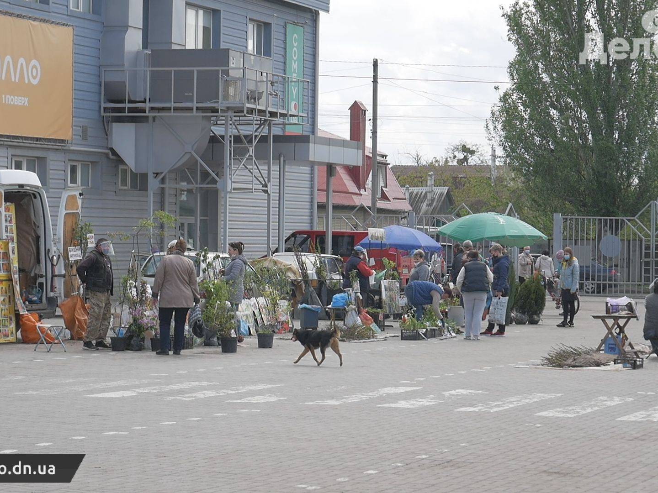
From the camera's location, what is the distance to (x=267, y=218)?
34.0 meters

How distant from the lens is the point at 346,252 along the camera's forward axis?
36314 millimetres

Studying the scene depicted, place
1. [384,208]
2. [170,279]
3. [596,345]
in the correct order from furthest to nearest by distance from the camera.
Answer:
[384,208] → [596,345] → [170,279]

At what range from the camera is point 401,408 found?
1204 centimetres

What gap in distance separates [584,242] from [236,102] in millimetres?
17031

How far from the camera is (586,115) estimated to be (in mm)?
47031

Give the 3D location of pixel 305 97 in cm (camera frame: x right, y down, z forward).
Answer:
(-79, -492, 3712)

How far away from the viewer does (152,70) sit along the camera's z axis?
1181 inches

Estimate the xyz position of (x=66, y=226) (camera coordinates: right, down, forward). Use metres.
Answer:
(-5.03, -0.39, 21.53)

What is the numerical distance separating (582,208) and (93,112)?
2516 cm

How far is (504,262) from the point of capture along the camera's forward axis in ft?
78.7

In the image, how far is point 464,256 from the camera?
24649 mm

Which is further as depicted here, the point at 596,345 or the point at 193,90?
the point at 193,90

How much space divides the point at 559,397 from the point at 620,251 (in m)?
29.5

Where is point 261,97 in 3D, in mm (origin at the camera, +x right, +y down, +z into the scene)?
(-1808, -4014, 30198)

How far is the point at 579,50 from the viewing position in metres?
46.7

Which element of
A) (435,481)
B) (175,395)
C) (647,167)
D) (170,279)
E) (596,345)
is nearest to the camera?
(435,481)

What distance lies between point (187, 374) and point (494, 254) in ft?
34.2

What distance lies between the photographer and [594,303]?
3718 cm

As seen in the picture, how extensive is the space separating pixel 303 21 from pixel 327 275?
572 inches

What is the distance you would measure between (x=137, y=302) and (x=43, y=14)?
1250 centimetres

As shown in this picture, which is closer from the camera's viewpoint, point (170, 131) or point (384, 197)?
point (170, 131)

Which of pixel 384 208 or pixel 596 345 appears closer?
pixel 596 345
